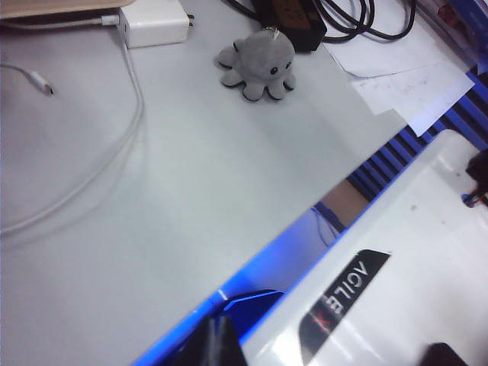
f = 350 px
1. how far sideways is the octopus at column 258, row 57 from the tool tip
1.4 cm to the right
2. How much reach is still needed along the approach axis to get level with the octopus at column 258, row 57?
32.8 cm
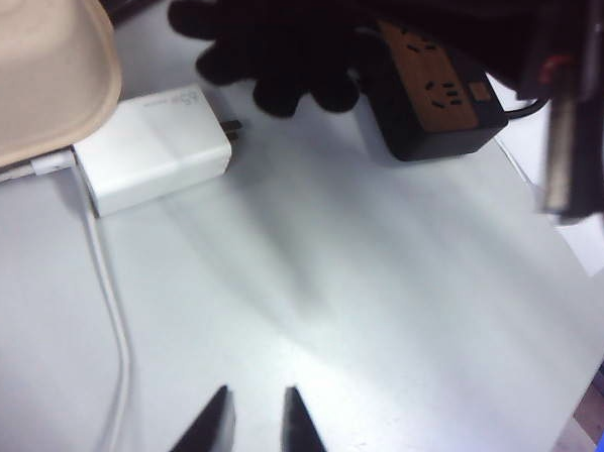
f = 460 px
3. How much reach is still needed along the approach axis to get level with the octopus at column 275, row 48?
14.7 cm
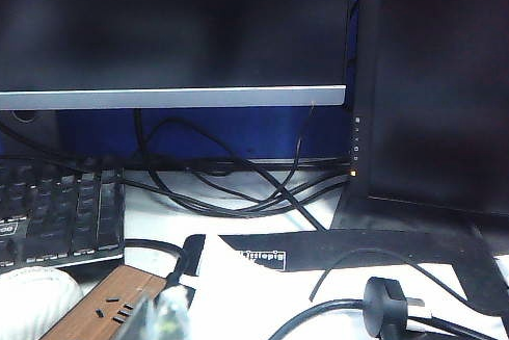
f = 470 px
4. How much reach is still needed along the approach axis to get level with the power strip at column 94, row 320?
12.7 cm
